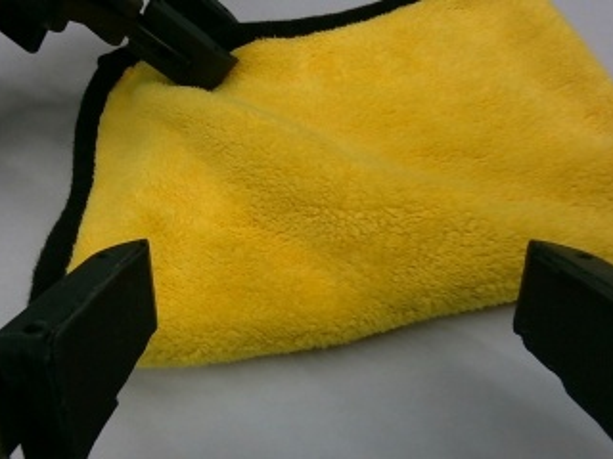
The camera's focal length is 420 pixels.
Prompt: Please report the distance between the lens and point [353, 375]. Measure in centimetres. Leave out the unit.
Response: 12.2

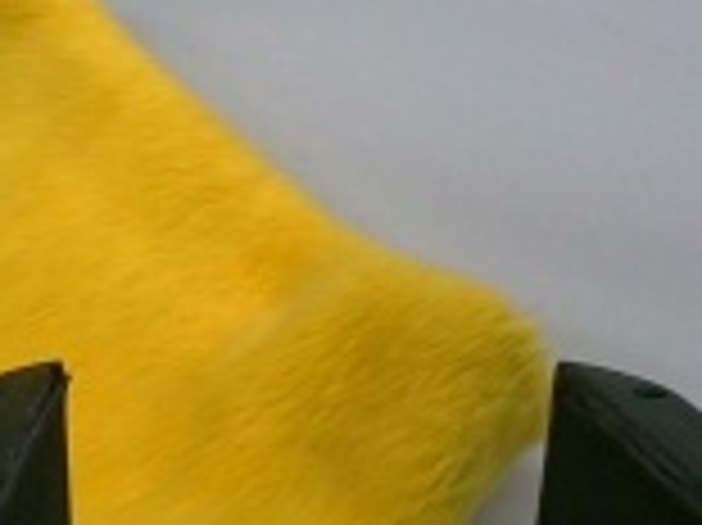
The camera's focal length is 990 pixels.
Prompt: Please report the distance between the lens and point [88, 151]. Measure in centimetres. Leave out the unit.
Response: 19.3

